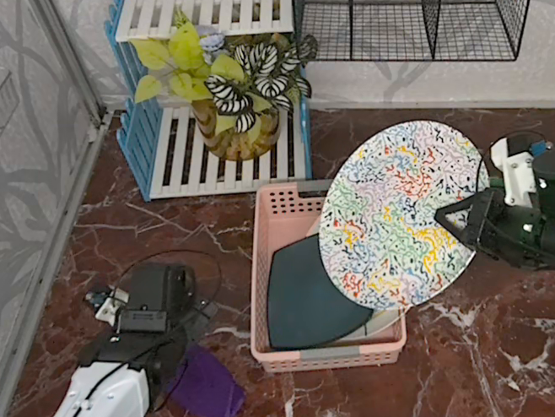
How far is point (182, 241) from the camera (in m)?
1.031
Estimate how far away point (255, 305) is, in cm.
87.3
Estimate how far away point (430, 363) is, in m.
0.905
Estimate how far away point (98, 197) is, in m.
1.098
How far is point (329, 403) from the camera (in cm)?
86.9
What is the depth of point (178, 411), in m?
0.855
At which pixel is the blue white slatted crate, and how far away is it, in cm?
(162, 153), 114.1 cm
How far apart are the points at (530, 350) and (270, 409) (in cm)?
38.5
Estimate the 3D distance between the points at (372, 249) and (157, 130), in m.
0.568
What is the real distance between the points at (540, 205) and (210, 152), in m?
0.700
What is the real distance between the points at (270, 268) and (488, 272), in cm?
35.2
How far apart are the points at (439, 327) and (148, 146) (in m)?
0.602
